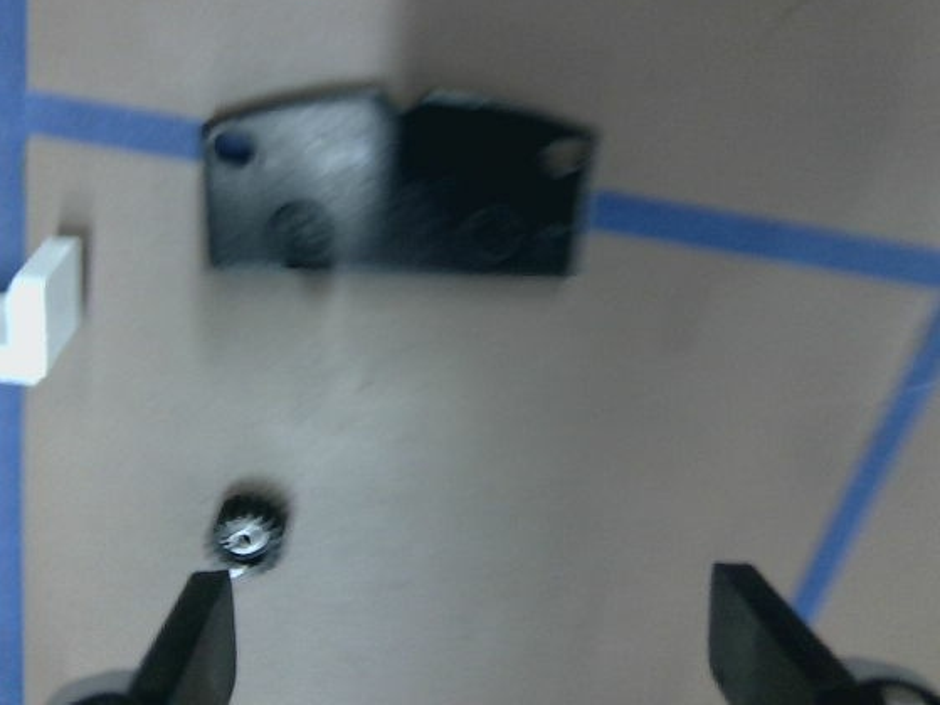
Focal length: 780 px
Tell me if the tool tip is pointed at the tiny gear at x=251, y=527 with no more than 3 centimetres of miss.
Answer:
no
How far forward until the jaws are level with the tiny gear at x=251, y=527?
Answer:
In the pointing direction, the distance still to close between the jaws and the tiny gear at x=251, y=527 is 2.1 inches.
